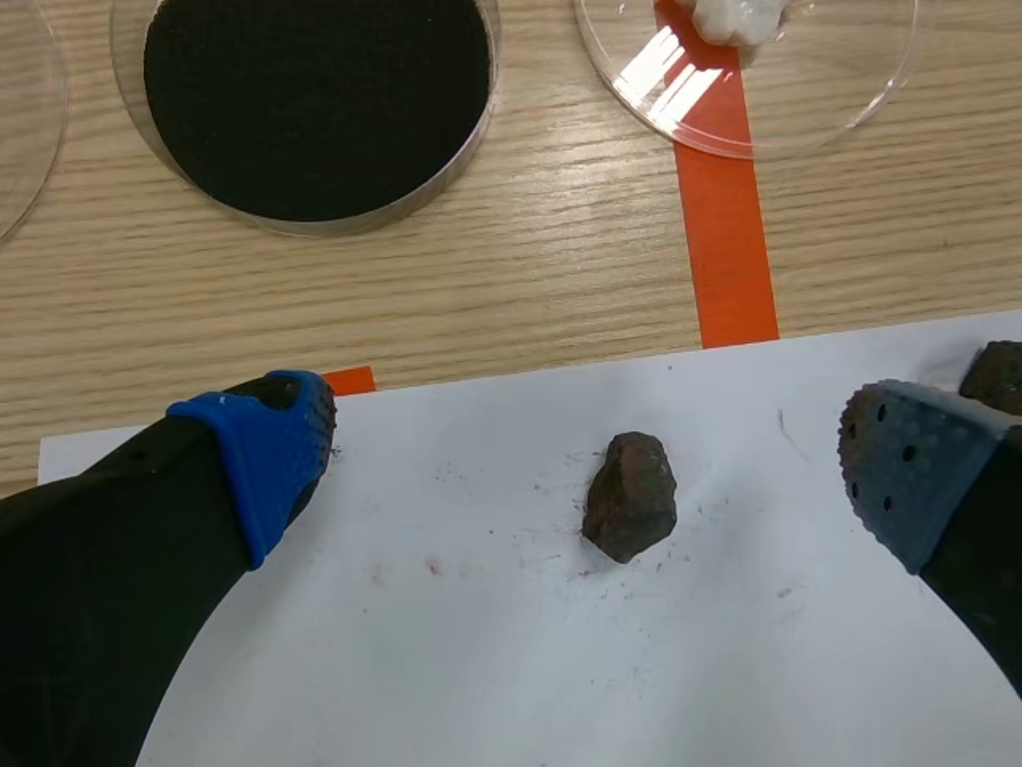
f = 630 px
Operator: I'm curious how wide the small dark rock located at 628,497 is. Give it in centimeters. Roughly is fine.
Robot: around 2 centimeters
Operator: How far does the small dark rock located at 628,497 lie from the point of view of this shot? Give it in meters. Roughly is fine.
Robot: around 0.14 meters
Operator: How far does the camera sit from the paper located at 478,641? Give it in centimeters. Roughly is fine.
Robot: around 15 centimeters
